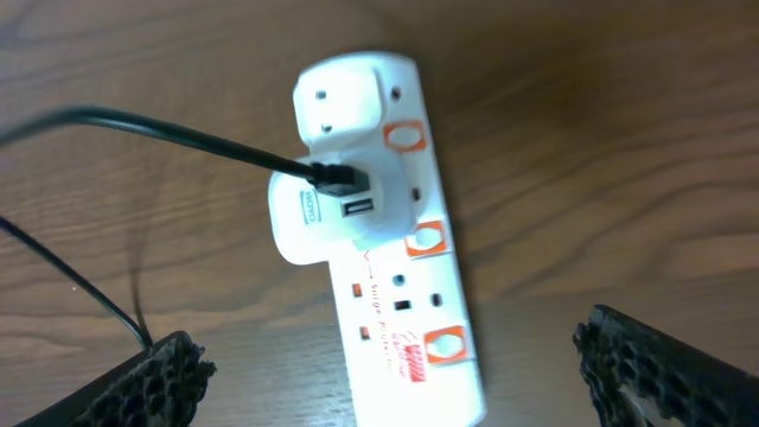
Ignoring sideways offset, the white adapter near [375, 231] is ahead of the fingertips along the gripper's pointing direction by 0.08 m.
